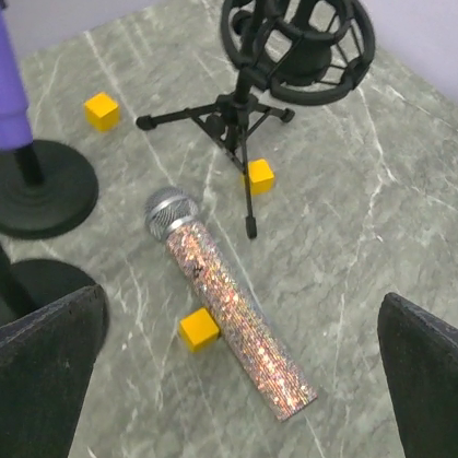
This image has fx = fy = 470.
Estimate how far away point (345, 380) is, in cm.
42.1
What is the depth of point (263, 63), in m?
0.279
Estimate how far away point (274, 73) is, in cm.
28.1
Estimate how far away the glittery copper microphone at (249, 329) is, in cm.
40.0
